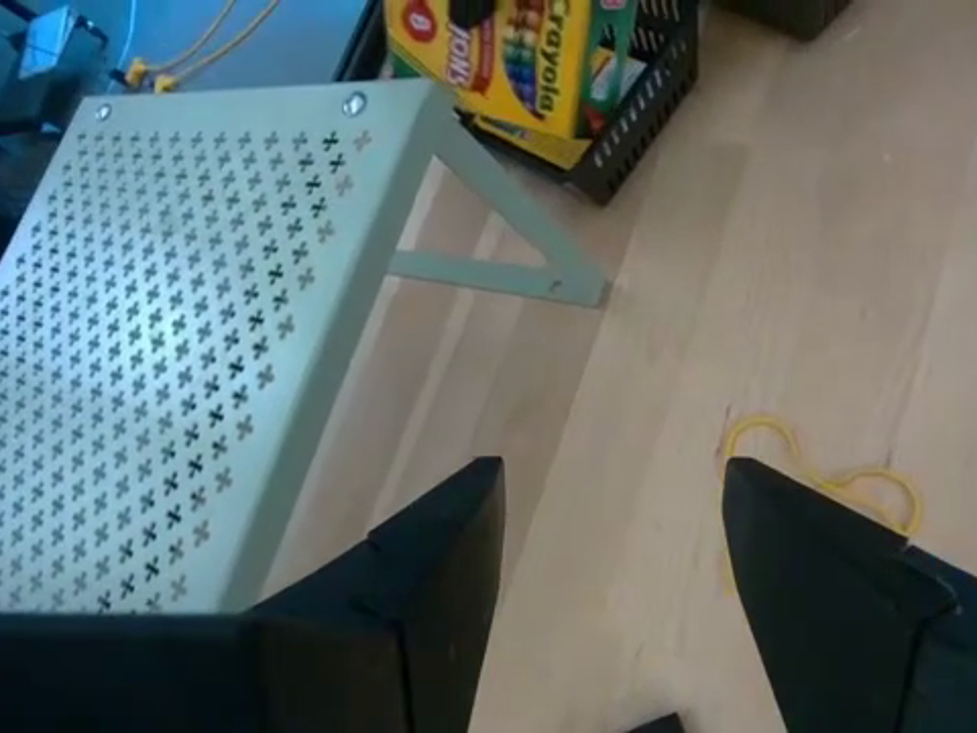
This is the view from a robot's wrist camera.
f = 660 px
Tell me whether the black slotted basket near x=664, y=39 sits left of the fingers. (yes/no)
no
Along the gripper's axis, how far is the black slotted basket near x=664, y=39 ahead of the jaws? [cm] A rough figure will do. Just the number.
27
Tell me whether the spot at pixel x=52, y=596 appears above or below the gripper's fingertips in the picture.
below
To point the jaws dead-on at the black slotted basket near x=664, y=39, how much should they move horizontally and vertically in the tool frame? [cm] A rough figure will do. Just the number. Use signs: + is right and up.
(5, 10)
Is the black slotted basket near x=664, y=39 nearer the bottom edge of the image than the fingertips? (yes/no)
no
